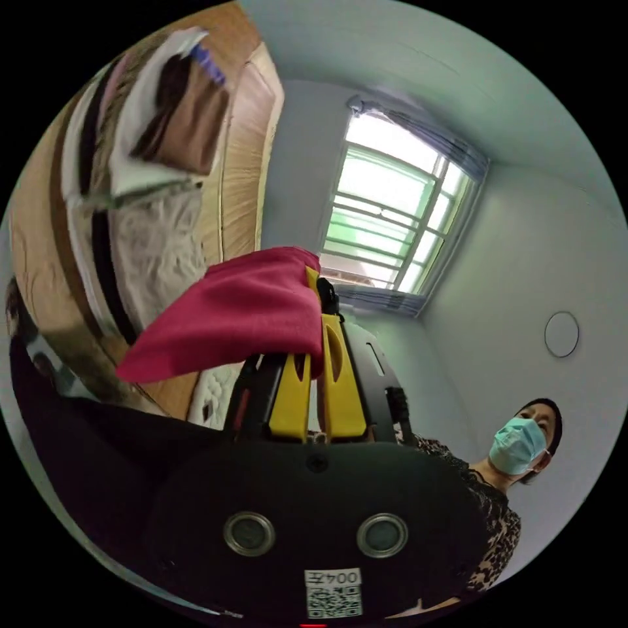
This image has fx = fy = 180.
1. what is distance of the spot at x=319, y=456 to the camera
48 millimetres
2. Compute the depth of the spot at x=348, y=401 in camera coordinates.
70 millimetres
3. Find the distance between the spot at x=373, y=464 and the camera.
44 millimetres
